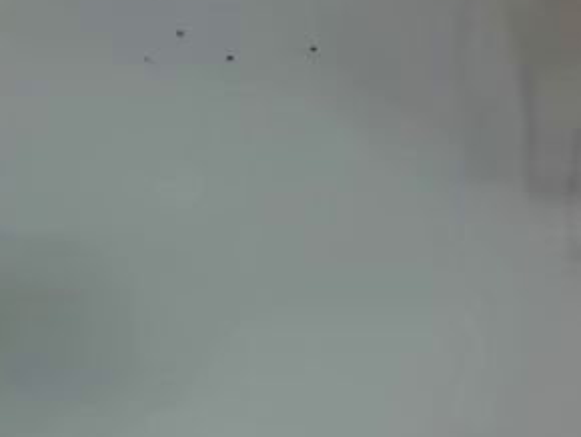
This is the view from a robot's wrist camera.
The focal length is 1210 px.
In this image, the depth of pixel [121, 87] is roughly 47.2cm.
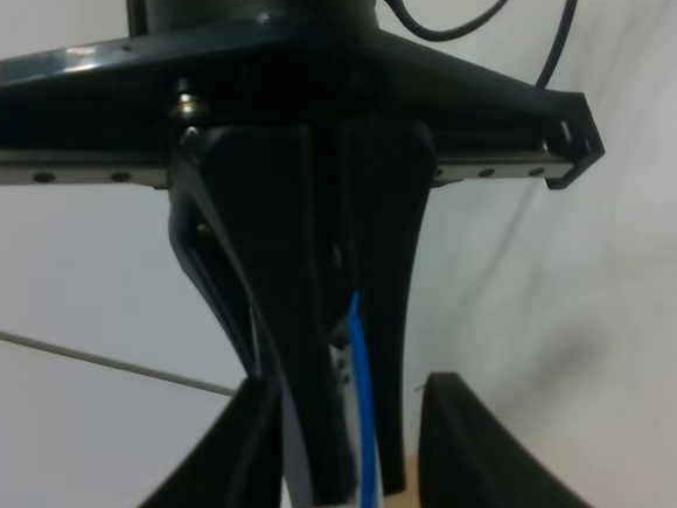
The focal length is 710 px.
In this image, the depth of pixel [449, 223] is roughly 40.2cm.
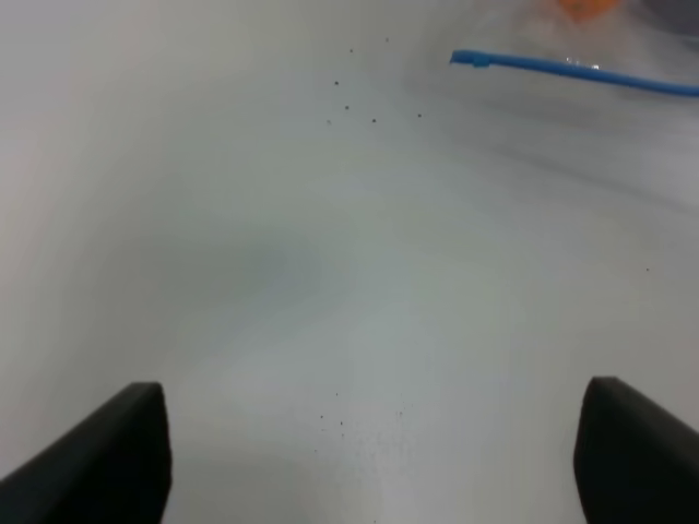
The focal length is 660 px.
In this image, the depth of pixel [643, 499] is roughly 9.9cm.
